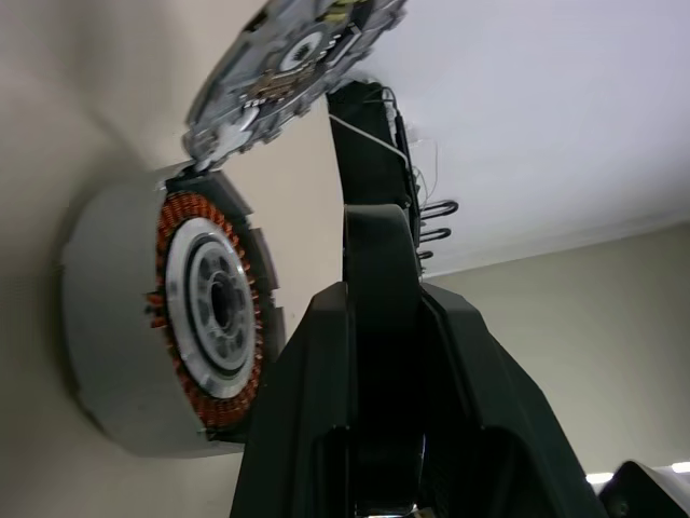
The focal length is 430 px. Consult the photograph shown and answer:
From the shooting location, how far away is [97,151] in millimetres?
132

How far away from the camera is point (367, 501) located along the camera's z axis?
3.05 inches

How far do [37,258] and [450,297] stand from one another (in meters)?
0.099

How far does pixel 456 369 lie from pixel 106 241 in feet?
0.299

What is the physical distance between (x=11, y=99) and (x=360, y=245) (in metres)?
0.096

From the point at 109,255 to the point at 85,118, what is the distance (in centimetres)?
5.5

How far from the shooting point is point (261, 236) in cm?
17.9

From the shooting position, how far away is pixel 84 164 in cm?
12.5

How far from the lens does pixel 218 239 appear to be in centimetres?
14.8

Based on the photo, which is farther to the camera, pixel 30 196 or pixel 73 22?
pixel 73 22

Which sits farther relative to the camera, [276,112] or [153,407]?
[276,112]

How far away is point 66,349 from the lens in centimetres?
10.5

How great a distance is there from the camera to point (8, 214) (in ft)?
0.314

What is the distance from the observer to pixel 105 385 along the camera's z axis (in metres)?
0.102

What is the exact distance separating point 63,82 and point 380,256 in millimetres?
110

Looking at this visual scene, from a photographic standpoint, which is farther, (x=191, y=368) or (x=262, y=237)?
(x=262, y=237)

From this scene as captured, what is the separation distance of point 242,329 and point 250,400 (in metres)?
0.025

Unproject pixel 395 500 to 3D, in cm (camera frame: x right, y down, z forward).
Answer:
(1.0, 4.5, 7.8)

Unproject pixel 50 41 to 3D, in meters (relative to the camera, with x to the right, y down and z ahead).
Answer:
(-0.086, -0.064, 0.120)

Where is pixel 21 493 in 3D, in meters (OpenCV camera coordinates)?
(-0.068, 0.049, 0.087)

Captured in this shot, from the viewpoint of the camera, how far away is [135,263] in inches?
4.06

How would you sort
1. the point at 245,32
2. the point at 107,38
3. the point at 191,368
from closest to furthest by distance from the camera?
the point at 245,32 < the point at 191,368 < the point at 107,38

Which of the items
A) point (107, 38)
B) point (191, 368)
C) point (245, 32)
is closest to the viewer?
point (245, 32)
